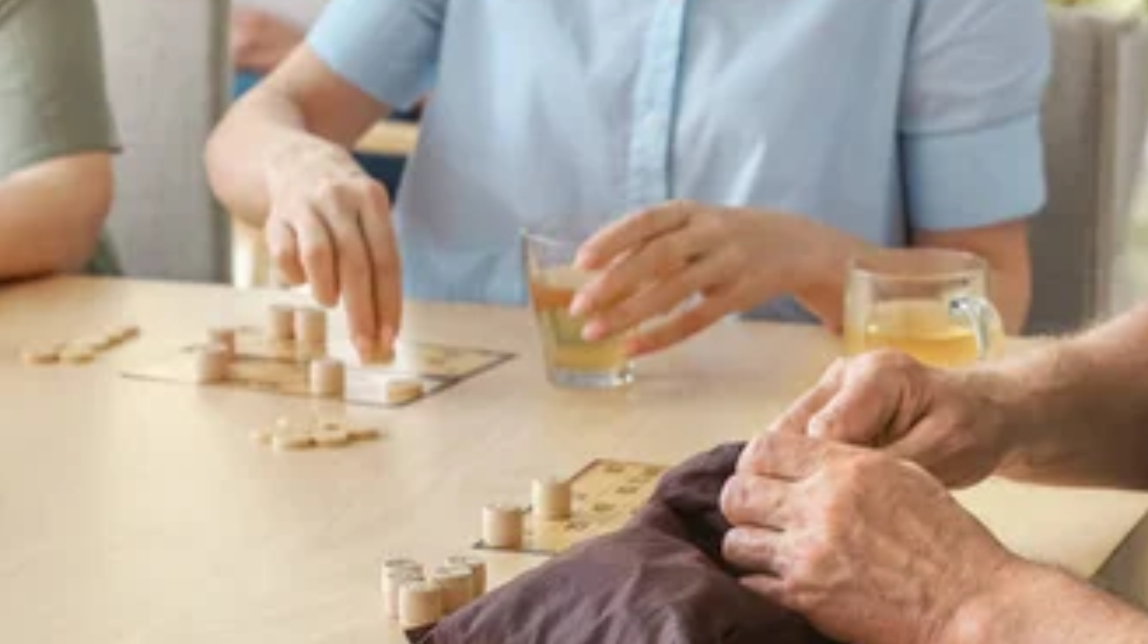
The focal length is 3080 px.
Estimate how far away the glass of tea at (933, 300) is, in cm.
204.3
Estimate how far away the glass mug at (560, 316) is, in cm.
212.5
